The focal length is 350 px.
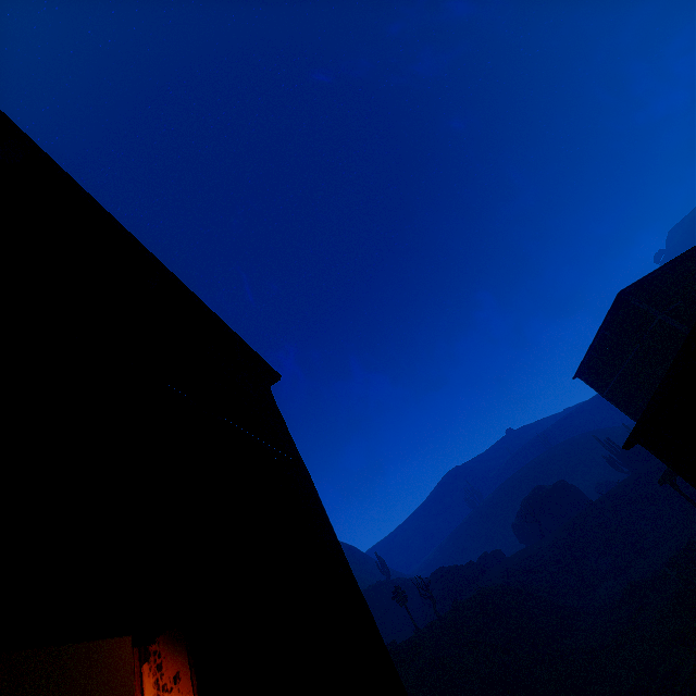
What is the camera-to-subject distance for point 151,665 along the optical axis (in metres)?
1.66

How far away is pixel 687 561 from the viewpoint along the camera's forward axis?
2012 cm

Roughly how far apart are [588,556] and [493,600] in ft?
44.5

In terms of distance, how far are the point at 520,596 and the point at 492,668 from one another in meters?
9.18

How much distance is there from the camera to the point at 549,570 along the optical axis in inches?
1342

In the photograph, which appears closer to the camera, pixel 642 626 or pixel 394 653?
pixel 642 626

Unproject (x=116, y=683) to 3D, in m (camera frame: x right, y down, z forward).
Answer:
(-3.08, 4.47, 4.64)

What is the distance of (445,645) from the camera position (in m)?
21.7

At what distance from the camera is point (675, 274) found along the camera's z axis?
750 inches

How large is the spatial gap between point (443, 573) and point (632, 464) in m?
26.3

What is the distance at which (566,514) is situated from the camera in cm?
4434

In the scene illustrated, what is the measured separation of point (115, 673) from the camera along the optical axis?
185 inches

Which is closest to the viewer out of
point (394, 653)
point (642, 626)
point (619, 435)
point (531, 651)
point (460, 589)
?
point (642, 626)

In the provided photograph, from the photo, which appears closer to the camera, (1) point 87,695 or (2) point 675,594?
(1) point 87,695

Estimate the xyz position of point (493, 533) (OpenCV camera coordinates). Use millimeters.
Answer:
(28421, 36298, 68125)

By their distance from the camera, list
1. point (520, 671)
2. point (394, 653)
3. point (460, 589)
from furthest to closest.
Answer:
point (460, 589) > point (394, 653) > point (520, 671)

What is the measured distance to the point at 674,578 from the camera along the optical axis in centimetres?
1853

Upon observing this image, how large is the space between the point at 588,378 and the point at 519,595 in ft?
57.5

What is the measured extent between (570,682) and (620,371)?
16780 mm

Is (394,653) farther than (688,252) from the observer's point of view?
Yes

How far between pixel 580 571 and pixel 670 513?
9.49 m

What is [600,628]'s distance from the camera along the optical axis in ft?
67.9

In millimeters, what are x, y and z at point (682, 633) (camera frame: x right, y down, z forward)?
(13273, 11331, 13812)
